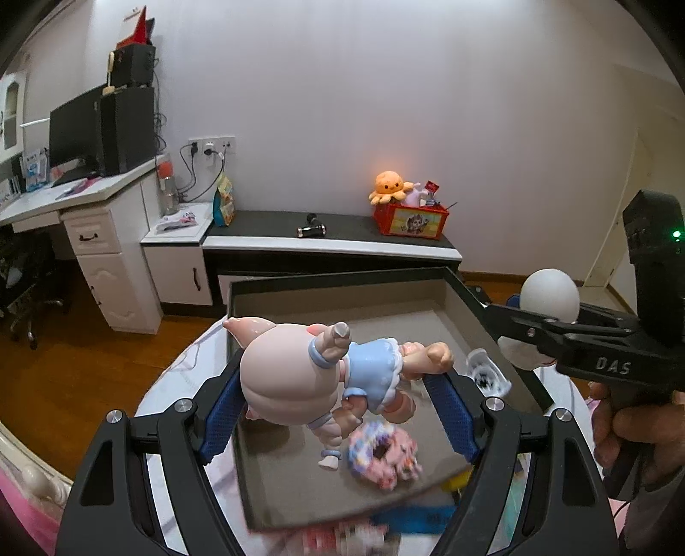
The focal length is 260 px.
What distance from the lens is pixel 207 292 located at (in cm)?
109.0

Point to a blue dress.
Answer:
(374, 371)

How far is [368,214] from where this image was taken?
1363mm

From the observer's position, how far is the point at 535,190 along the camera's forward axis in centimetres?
134.4

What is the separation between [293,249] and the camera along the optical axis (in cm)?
101.4

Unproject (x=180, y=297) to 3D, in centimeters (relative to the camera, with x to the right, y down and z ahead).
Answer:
(-73.5, 7.7, 108.8)

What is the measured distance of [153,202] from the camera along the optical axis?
0.95 m

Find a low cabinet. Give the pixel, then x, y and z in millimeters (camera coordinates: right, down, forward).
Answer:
(325, 243), at (-43, -151, 1066)

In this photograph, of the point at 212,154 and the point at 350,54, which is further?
the point at 212,154

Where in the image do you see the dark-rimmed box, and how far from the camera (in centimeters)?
[342, 278], 29.7 centimeters

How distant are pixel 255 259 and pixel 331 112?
2.446ft

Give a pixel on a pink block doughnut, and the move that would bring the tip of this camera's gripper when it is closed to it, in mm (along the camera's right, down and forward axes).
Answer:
[383,453], offset (37, 100, 41)

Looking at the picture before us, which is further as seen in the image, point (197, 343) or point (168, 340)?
point (168, 340)

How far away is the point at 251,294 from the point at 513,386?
0.991 feet

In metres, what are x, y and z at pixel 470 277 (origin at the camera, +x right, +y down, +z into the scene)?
(0.949, -0.024, 1.703)

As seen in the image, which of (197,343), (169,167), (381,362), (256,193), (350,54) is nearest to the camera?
(381,362)

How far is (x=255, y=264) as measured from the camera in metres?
1.04

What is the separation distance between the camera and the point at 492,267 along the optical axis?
1699 mm

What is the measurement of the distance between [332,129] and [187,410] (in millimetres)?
1254

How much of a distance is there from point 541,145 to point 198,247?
6.636 feet

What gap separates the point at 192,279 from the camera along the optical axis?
1.04 metres
